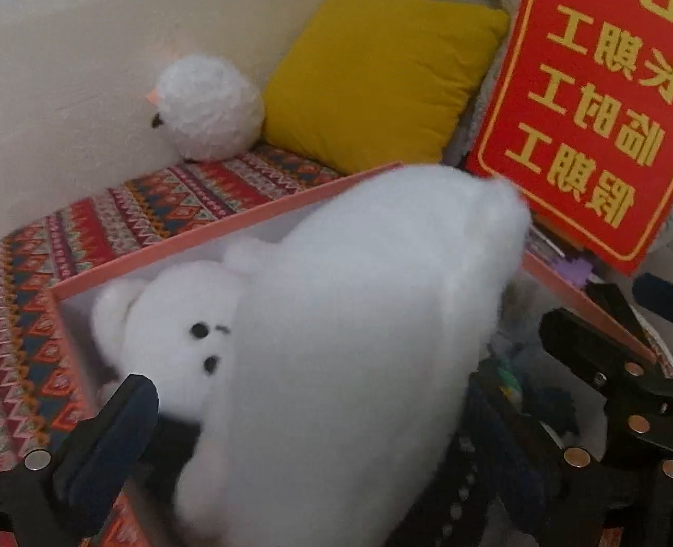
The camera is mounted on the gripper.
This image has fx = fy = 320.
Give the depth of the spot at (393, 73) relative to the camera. 50.8 cm
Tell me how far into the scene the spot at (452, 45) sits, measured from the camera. 45.3 cm
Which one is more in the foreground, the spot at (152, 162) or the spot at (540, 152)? The spot at (540, 152)
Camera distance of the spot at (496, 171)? 48.6 cm
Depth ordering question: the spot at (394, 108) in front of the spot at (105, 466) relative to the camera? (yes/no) No
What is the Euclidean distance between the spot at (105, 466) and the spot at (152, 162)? 62.5 cm
